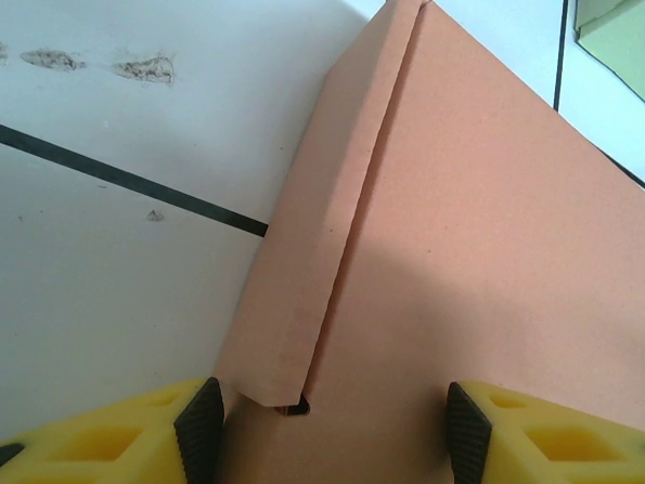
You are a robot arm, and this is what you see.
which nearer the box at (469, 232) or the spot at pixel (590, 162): box at (469, 232)
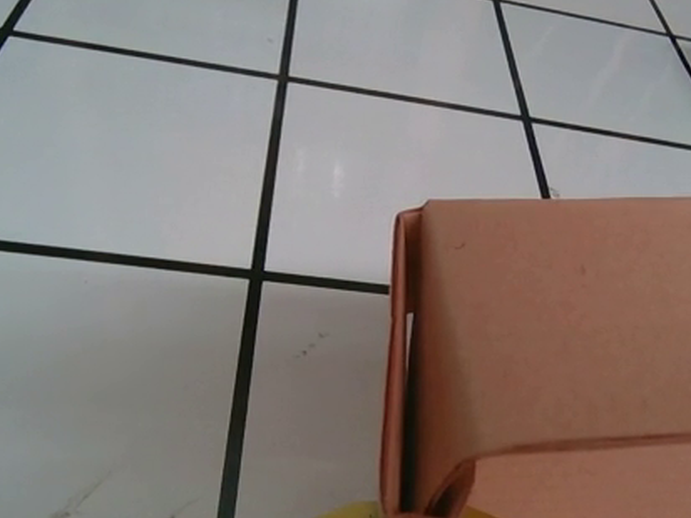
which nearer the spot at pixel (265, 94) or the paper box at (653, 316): paper box at (653, 316)
